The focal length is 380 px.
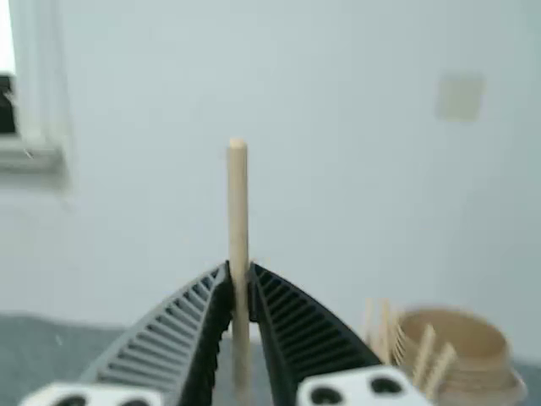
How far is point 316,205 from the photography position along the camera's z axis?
535 millimetres

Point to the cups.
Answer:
[456, 350]

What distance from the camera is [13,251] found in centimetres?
58.7

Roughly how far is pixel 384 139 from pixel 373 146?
17 millimetres

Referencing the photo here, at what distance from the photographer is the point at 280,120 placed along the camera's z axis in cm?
51.0

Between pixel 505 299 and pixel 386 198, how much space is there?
0.226 meters

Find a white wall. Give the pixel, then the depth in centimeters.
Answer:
(380,127), 50.2 centimeters

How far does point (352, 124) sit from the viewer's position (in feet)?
1.653

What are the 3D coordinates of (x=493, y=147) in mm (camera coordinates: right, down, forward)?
(290, -72, 497)

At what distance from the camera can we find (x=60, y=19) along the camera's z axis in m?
0.496

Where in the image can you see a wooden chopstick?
(237, 220)

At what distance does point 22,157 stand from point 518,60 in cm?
66.1

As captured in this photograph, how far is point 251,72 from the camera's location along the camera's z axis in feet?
1.631

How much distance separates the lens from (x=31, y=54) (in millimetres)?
510

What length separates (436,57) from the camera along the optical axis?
475mm

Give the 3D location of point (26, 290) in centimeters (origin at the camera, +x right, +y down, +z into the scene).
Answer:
(-38.1, 13.7, 60.1)

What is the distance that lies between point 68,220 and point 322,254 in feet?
1.241
